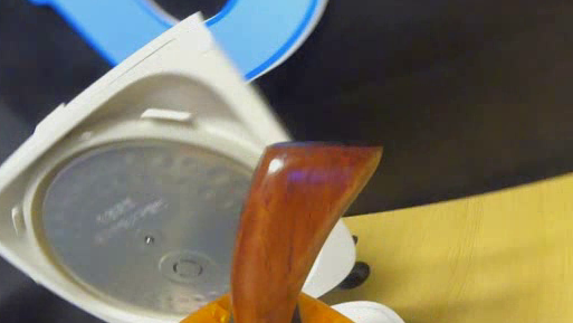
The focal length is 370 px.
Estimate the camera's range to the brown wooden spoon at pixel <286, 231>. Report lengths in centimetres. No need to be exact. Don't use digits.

Nine centimetres.

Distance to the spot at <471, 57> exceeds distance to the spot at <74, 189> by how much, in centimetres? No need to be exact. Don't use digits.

Nine centimetres.

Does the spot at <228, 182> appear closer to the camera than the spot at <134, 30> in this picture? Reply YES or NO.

YES.

